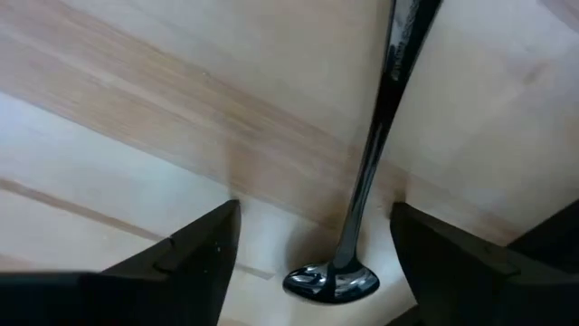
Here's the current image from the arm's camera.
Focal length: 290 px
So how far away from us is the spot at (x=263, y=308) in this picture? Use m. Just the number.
0.143

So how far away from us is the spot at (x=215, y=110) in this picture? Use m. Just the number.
0.083

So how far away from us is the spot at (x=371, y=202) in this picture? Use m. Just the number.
0.101

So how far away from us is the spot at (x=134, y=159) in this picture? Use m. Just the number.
0.093

